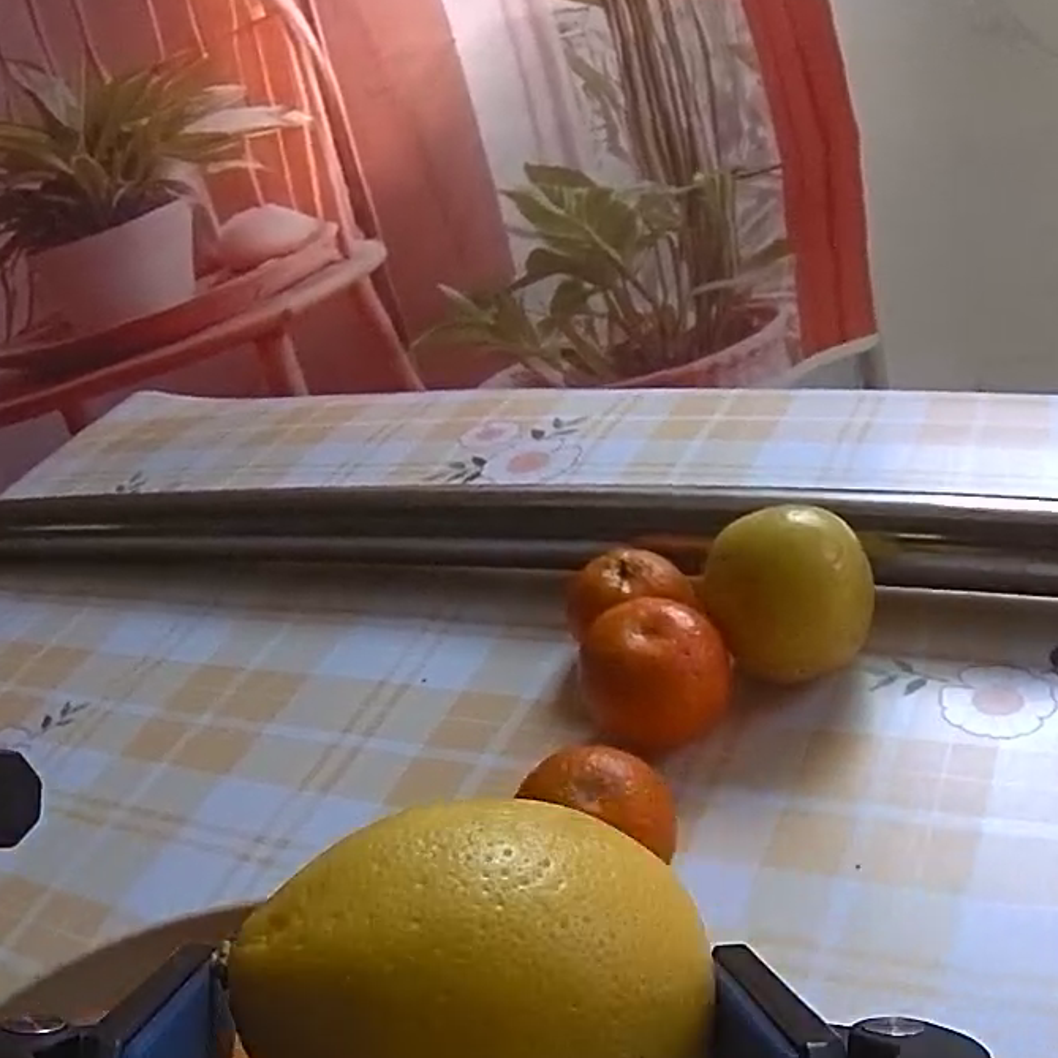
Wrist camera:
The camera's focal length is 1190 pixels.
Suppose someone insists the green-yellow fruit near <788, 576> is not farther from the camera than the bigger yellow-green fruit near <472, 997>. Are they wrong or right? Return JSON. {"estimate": "wrong"}
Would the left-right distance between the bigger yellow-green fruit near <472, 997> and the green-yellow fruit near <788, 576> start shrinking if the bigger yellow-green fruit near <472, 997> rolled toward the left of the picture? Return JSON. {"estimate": "no"}
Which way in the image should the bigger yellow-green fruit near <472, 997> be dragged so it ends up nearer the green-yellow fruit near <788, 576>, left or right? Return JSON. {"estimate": "right"}
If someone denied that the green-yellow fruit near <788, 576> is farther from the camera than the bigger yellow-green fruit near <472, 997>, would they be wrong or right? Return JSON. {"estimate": "wrong"}
